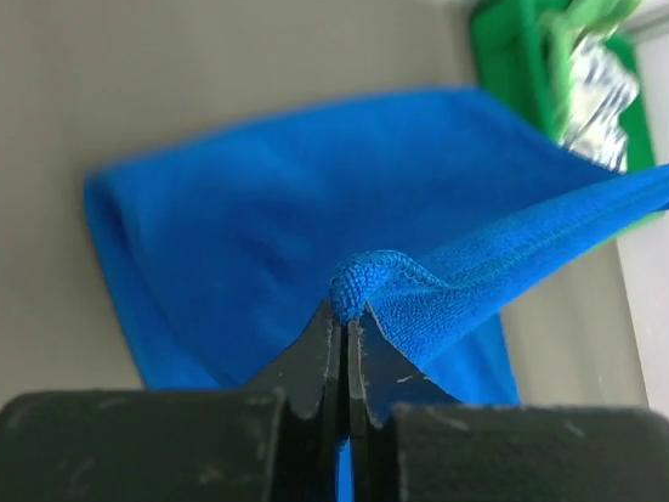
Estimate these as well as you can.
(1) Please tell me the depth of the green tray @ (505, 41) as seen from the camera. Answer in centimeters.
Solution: 41.3 cm
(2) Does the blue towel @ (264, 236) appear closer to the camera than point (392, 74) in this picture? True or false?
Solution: True
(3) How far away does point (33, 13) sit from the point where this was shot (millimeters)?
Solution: 188 mm
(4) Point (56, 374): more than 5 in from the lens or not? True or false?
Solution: True
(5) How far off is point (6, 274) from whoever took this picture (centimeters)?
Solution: 17.3 cm
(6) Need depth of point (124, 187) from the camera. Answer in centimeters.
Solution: 20.4 cm
